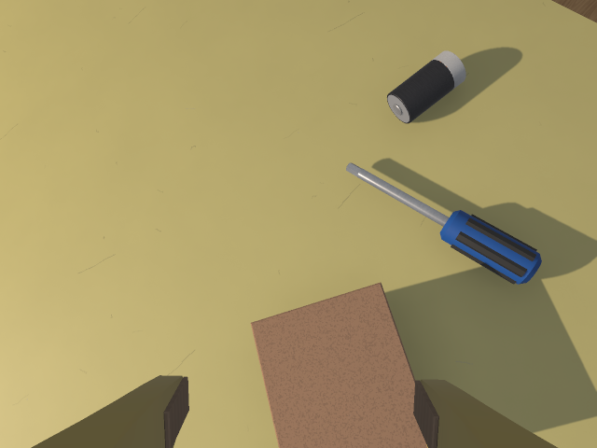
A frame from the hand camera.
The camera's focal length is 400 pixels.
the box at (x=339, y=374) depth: 8.3in
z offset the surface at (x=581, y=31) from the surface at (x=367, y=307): 2.9in
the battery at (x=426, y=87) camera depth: 10.8in
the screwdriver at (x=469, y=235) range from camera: 9.5in
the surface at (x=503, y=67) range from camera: 11.6in
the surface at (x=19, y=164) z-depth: 14.3in
